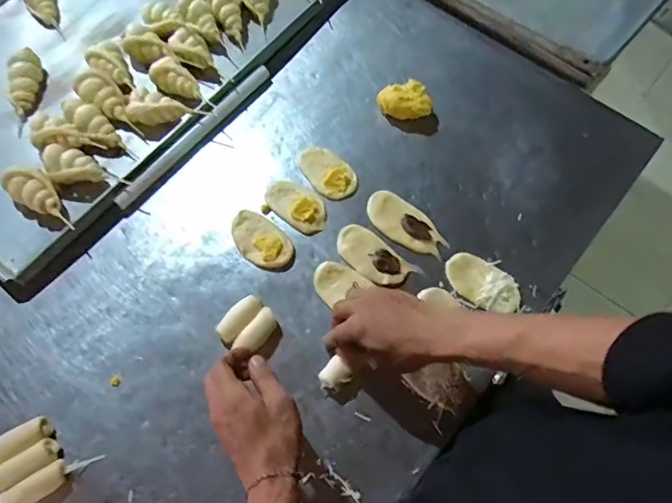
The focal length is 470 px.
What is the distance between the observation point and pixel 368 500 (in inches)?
19.55

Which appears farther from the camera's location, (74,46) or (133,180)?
(74,46)

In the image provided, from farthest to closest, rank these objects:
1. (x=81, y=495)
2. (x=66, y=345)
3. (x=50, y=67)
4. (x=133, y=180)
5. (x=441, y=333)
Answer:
(x=50, y=67) → (x=133, y=180) → (x=66, y=345) → (x=81, y=495) → (x=441, y=333)

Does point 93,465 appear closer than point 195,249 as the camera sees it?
Yes

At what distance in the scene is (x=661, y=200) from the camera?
150.0 centimetres

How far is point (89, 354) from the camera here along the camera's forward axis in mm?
558

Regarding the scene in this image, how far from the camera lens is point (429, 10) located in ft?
2.472

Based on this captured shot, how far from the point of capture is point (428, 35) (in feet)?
2.406

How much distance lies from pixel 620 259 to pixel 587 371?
139.2cm

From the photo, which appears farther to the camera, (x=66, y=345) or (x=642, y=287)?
(x=642, y=287)

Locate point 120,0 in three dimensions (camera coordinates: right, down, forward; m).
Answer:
(-0.354, -0.414, 0.771)

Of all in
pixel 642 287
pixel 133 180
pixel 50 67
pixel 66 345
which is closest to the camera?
pixel 66 345

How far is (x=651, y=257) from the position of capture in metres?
1.519

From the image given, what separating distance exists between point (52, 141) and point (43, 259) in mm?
162

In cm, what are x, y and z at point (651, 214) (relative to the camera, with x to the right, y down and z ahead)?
(101.8, -12.0, 151.2)

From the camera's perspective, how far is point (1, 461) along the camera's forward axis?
0.488 metres

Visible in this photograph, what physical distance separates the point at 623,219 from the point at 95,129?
5.132ft

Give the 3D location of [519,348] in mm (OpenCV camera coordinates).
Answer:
(159, 84, 406)

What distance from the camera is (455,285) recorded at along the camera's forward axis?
578 millimetres

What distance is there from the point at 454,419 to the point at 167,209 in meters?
0.450

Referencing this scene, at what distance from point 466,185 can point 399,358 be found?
11.43 inches

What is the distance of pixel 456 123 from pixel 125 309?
20.22 inches

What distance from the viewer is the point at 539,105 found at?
0.670 metres
